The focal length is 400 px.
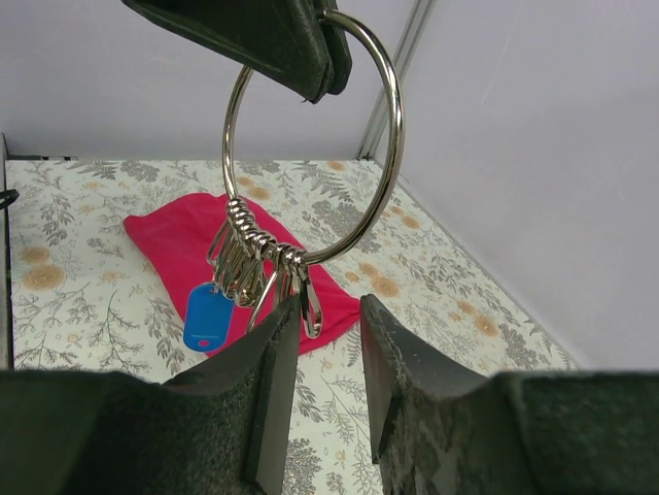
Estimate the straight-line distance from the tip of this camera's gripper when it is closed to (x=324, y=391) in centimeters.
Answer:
34.3

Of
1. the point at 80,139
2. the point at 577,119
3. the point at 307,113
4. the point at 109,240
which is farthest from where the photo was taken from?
the point at 307,113

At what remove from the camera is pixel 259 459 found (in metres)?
0.069

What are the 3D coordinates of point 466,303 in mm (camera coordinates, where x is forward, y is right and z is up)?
(668, 222, -85)

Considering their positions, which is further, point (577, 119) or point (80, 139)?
point (80, 139)

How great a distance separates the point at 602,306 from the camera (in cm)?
62.4

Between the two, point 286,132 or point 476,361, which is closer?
point 476,361

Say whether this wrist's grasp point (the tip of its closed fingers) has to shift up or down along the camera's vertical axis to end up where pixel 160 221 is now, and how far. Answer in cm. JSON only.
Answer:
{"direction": "up", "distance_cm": 6.1}

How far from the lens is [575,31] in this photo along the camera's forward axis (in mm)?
604

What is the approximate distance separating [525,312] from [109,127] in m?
0.796

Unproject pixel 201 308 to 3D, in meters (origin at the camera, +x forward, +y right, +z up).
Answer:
(0.198, -0.065, -0.028)

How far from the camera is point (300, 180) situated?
2.604 feet

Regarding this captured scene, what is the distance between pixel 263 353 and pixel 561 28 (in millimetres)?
743

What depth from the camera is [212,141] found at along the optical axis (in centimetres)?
81.3

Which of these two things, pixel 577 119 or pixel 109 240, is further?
pixel 577 119

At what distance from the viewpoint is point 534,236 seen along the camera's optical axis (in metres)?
0.700

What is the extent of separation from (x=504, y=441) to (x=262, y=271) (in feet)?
0.439

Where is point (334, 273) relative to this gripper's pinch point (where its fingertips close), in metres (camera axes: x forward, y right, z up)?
(0.471, 0.002, -0.015)

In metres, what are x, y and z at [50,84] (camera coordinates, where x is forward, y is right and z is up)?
(0.615, -0.436, 0.259)

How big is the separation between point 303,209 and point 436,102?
1.229ft

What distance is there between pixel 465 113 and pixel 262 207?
1.430ft

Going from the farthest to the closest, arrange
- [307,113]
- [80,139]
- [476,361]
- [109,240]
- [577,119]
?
[307,113]
[80,139]
[577,119]
[476,361]
[109,240]

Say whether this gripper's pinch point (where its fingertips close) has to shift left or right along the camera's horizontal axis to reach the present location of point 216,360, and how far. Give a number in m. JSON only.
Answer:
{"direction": "left", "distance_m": 0.024}

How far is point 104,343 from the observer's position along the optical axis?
16.62 inches

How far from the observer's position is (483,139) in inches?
29.79

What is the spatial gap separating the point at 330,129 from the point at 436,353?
2.951ft

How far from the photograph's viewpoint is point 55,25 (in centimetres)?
57.1
